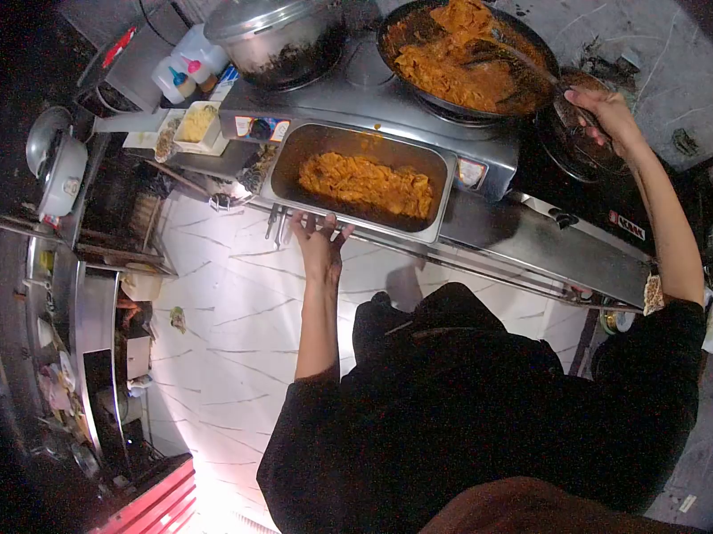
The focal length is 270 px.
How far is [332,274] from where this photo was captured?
0.406 meters

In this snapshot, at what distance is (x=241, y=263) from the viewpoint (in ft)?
5.093

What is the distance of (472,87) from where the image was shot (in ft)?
1.456

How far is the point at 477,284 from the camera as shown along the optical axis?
51.41 inches

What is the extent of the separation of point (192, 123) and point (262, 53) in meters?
0.397

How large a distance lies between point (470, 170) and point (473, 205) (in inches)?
3.44

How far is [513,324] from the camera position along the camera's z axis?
1532mm

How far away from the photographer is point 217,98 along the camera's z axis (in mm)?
694

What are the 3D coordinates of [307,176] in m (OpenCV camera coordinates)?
(-0.104, -0.182, 0.530)

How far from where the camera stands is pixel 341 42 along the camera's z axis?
50.5cm

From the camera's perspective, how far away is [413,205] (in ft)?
1.680

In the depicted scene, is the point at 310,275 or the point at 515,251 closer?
the point at 310,275

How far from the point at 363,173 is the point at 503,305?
144.5 cm

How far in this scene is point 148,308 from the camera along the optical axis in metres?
1.729

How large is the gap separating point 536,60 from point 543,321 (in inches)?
57.52

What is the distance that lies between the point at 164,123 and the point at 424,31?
0.915 meters

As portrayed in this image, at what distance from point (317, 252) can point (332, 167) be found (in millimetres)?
240

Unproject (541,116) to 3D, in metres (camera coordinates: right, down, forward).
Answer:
(0.387, -0.328, 0.421)

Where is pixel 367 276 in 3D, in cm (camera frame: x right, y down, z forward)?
(6.1, 5.0, 147.9)
